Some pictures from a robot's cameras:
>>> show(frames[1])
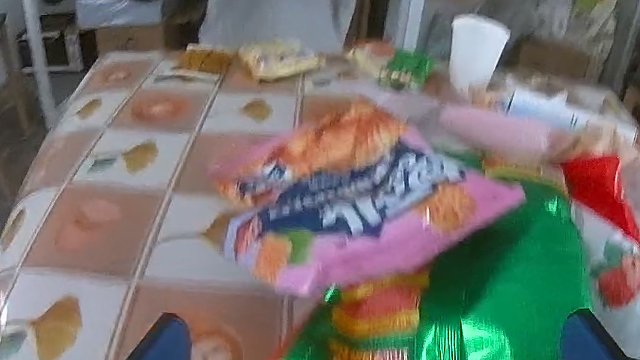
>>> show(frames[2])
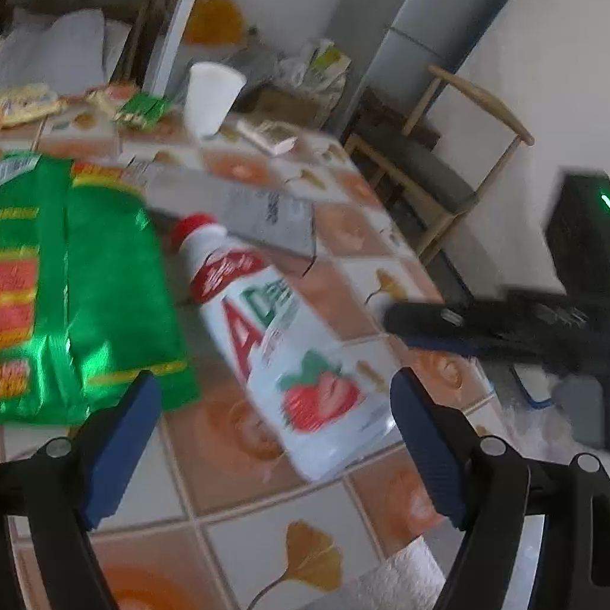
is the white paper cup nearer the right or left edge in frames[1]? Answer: right
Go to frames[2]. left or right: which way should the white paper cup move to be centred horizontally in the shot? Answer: right
